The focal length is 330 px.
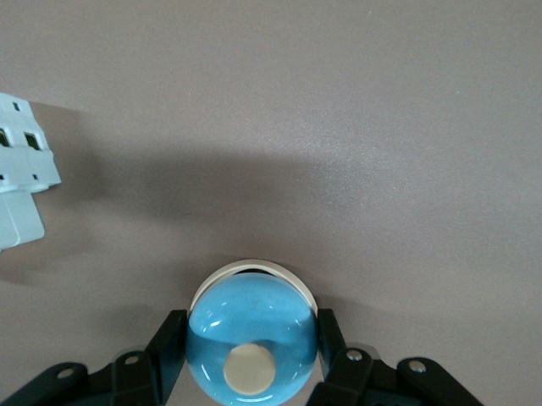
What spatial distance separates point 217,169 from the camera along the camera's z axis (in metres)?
0.16

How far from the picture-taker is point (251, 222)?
0.521ft

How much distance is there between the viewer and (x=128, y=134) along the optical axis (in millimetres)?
155

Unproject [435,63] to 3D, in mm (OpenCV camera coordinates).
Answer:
(76, -66, 152)

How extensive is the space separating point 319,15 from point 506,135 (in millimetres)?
105

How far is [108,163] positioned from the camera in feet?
0.51

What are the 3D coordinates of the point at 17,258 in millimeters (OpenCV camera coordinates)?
(-127, 27, 161)

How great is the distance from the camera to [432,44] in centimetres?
15.1

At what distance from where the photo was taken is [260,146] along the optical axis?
0.511 ft

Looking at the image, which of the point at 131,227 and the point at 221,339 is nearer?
the point at 221,339

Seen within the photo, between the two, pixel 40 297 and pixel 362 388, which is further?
pixel 40 297

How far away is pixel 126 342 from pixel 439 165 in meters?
0.18

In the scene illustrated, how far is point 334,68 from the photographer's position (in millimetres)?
152

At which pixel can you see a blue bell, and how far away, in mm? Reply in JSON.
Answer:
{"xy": [251, 338], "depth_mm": 129}

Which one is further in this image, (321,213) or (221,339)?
(321,213)

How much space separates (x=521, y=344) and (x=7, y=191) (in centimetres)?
24.7

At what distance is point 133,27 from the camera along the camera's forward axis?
0.15 meters

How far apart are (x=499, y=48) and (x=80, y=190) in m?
0.21
